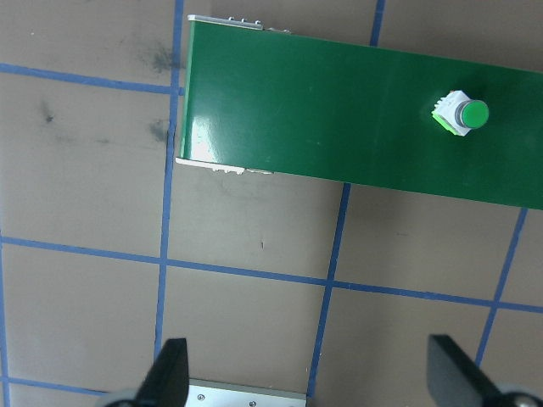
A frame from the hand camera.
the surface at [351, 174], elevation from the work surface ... 73 millimeters
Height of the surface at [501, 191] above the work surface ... 72 millimeters
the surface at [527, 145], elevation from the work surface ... 70 millimeters
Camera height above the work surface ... 519 millimeters
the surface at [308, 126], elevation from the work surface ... 71 millimeters
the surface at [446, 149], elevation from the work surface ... 71 millimeters
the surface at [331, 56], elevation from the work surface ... 69 millimeters
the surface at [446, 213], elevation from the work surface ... 0 millimeters
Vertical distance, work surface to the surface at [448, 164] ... 72 millimeters
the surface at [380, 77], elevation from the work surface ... 69 millimeters
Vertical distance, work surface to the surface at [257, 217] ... 0 millimeters
